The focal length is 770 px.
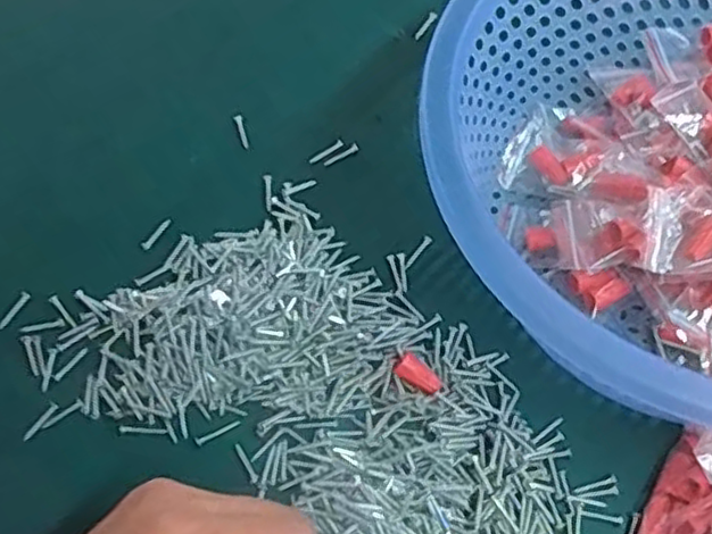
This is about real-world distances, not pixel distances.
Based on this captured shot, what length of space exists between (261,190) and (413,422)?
15.5 cm

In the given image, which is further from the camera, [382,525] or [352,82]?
[352,82]

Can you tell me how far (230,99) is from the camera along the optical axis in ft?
1.539

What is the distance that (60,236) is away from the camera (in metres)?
0.425

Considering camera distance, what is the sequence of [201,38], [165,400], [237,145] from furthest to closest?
[201,38], [237,145], [165,400]

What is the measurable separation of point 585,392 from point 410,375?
0.274 feet

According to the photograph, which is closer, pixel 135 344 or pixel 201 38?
pixel 135 344

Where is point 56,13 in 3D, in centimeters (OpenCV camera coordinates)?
(-18.2, -15.5, 51.7)

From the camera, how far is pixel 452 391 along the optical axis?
0.351m

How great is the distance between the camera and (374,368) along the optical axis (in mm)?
362

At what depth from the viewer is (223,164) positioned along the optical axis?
43.7 cm

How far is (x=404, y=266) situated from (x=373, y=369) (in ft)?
0.197

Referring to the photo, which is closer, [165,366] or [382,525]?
[382,525]

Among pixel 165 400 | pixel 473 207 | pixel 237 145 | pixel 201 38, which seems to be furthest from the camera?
pixel 201 38

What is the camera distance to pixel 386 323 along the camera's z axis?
374 millimetres

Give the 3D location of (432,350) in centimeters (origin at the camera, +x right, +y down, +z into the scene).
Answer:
(3.8, 4.1, 36.5)

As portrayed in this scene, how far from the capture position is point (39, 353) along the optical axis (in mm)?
387

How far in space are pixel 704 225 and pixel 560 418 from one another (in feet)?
0.362

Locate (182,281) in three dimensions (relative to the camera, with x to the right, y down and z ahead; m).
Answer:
(-0.084, 0.008, 0.395)

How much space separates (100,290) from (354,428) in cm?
14.6

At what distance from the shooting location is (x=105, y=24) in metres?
0.508

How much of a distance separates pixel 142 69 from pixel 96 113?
0.126ft

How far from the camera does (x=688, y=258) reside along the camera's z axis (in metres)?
0.332
